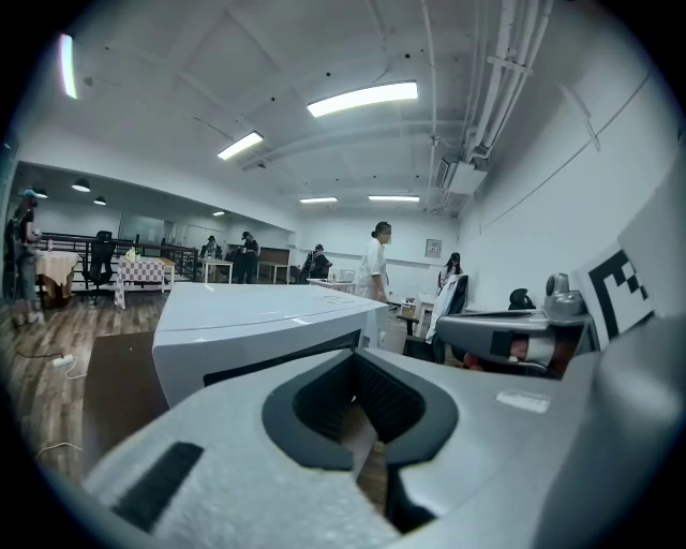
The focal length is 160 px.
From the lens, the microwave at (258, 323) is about 0.19 m away.
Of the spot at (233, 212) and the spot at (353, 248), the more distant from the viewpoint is the spot at (353, 248).
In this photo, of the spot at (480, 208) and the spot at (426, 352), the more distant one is the spot at (480, 208).
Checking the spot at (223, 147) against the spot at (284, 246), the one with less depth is the spot at (223, 147).
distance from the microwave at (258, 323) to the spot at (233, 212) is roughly 5.32 m
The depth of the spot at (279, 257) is 5.70 m.
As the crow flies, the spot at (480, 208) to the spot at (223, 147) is 5.97 m.
